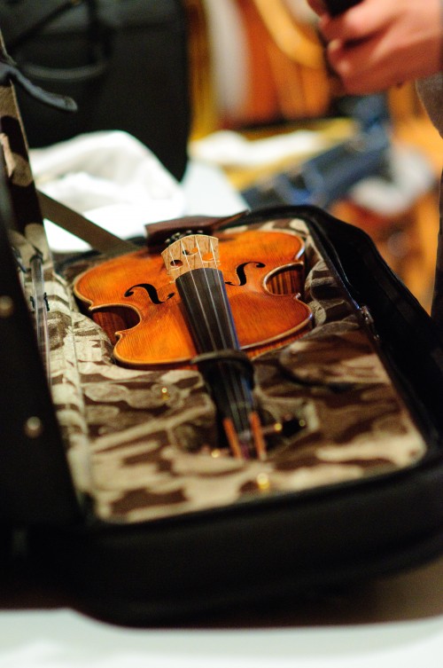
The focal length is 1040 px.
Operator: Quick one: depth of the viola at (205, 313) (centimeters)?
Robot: 87.3 centimeters or so.
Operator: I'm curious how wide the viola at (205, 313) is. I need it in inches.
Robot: Close to 8.0 inches.
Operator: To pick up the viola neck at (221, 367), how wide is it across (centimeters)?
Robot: Maybe 3.4 centimeters.
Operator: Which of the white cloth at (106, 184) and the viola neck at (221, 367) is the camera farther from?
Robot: The white cloth, it's more distant.
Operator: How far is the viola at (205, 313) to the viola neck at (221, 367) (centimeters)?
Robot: 9.9 centimeters
